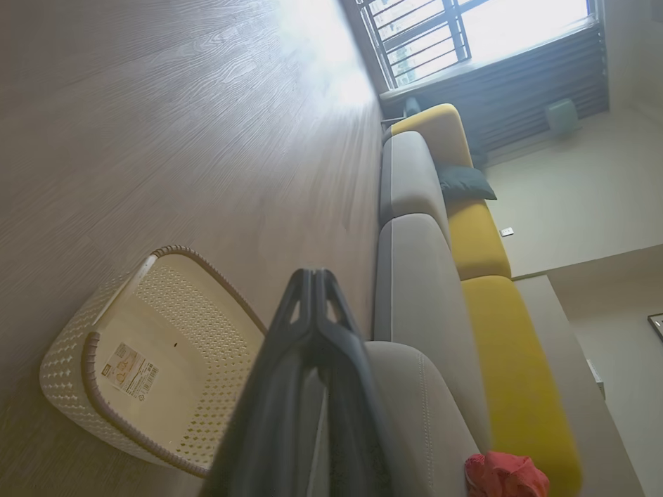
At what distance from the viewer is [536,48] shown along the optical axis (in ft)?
9.701

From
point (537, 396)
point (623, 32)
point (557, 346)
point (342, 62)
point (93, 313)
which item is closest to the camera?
point (93, 313)

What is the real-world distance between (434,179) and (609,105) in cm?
229.6

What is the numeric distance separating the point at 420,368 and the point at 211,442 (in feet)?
1.433

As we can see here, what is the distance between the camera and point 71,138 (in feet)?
1.673

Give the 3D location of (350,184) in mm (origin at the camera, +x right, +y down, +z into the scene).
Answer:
(93, -329, 1754)

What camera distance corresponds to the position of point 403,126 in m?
2.833

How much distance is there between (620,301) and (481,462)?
2109mm

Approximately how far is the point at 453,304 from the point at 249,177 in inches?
38.80

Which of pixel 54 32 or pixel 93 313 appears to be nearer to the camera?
pixel 93 313

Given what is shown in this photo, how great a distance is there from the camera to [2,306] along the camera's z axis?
38.3 cm

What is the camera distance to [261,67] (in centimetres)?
117.4

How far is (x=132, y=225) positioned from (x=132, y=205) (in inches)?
1.46

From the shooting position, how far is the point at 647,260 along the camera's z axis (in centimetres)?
208.4

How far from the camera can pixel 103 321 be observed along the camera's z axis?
0.351 metres

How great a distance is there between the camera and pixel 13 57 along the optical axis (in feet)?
1.490

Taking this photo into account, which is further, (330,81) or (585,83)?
(585,83)

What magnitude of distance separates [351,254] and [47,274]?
115.0 centimetres

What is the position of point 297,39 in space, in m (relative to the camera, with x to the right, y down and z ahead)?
(-0.169, -1.013, 1.610)

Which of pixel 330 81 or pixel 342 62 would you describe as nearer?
pixel 330 81

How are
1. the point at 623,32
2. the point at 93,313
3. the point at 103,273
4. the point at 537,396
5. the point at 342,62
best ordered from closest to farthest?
the point at 93,313 < the point at 103,273 < the point at 537,396 < the point at 342,62 < the point at 623,32

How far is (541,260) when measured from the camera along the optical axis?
2321 mm

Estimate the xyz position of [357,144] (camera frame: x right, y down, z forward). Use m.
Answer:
(0.157, -0.647, 2.110)
